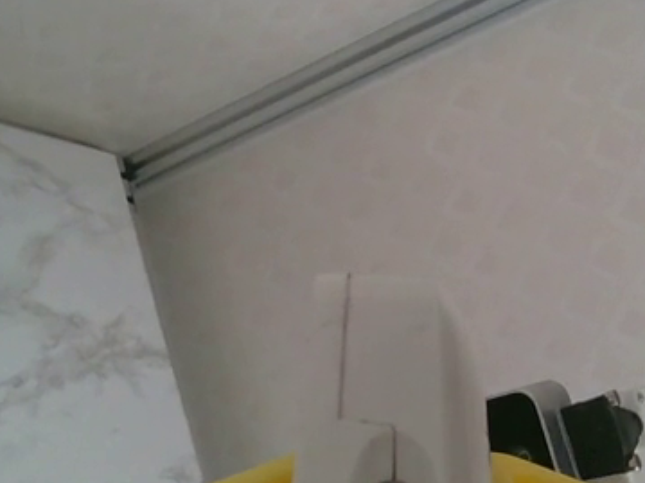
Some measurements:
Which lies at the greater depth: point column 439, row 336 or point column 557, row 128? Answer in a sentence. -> Looking at point column 439, row 336 and point column 557, row 128, the one further back is point column 557, row 128.
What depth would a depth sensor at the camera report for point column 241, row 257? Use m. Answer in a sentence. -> Relative to the camera, point column 241, row 257 sits at a depth of 0.807 meters.
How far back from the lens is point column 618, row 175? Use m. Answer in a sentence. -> Point column 618, row 175 lies at roughly 0.639 meters from the camera.
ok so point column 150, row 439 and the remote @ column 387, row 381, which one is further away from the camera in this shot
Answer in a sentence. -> Checking point column 150, row 439 against the remote @ column 387, row 381, the farther from the camera turns out to be point column 150, row 439.
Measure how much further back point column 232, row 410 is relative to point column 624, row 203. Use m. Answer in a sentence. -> From the viewpoint, point column 232, row 410 is farther than point column 624, row 203 by approximately 0.157 meters.
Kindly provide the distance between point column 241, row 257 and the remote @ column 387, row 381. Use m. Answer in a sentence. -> Point column 241, row 257 and the remote @ column 387, row 381 sit about 0.754 meters from each other.
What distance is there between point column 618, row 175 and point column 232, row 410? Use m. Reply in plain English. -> Straight-line distance, point column 618, row 175 to point column 232, row 410: 0.478 meters.
